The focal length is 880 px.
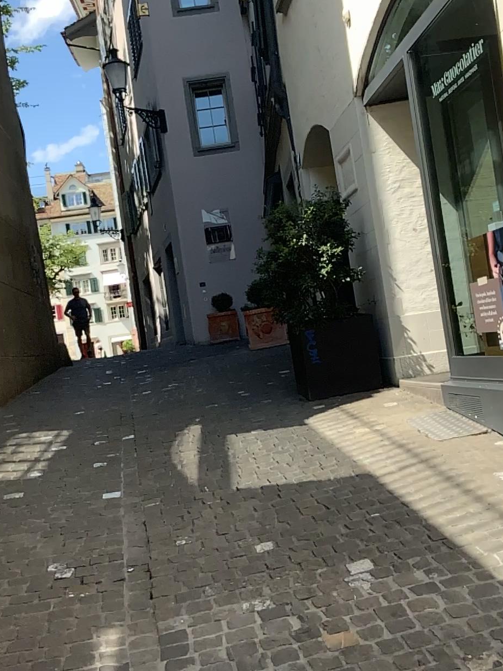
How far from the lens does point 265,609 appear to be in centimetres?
318

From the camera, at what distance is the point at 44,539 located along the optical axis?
428cm

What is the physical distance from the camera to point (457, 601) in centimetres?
299

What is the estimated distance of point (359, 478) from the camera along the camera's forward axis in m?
4.48

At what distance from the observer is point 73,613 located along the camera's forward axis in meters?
3.39

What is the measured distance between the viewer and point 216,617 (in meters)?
3.18

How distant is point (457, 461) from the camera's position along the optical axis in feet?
14.8

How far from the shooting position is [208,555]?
3.81 m

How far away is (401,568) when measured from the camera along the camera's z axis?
10.9ft
